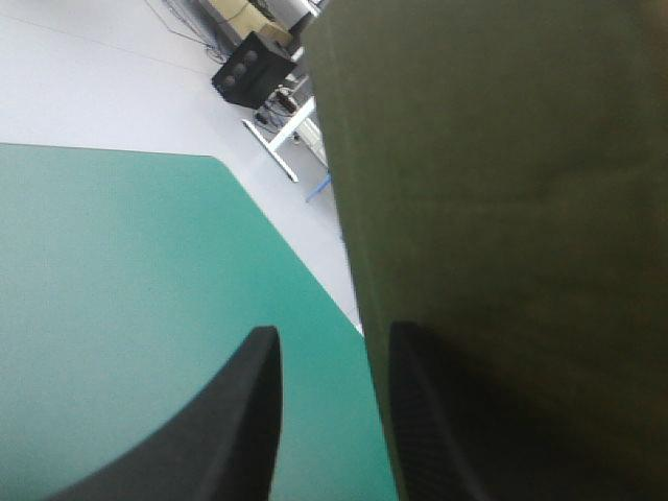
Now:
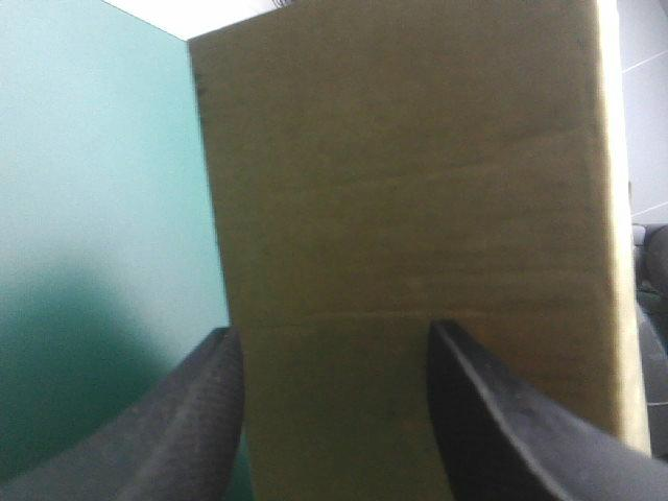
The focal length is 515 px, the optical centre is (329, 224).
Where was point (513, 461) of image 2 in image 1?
on the gripper
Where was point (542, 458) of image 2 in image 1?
on the gripper
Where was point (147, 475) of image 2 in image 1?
on the gripper
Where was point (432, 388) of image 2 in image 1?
on the gripper
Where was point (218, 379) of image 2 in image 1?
on the gripper
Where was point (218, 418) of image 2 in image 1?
on the gripper
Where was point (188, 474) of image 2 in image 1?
on the gripper
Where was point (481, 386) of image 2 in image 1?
on the gripper
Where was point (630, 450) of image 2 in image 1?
on the gripper
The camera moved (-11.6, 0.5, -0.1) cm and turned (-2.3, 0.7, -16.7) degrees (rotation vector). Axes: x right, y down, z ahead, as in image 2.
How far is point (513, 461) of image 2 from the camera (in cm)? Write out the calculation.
In image 1: it moves with the camera, so can't triangulate
Estimated depth ≈ 7.0 cm
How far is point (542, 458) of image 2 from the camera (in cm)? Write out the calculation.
In image 1: it moves with the camera, so can't triangulate
Estimated depth ≈ 6.6 cm
